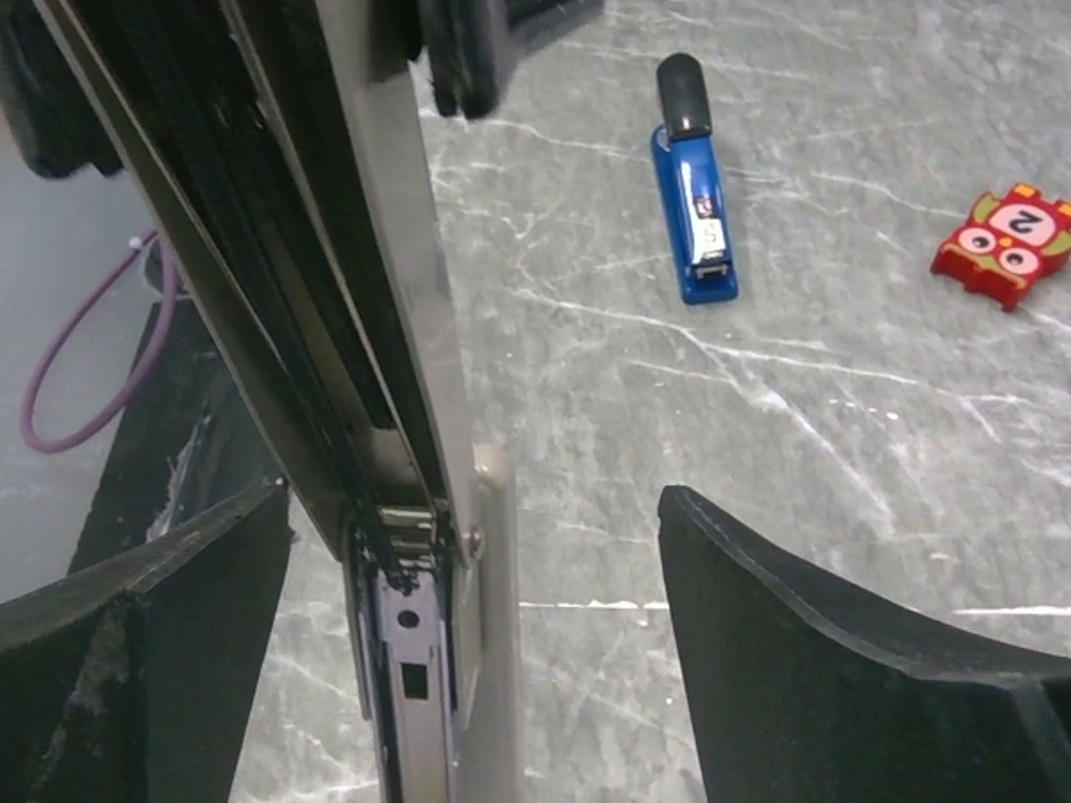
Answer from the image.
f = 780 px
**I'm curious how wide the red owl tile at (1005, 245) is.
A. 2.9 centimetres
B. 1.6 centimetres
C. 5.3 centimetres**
C

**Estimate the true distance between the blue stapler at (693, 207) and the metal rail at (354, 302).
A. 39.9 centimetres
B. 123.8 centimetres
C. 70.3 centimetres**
A

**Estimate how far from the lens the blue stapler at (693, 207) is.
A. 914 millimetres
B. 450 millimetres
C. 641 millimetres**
B

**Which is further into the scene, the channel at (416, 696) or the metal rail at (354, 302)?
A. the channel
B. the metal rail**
A

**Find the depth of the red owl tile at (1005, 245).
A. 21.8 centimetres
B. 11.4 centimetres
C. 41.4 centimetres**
C

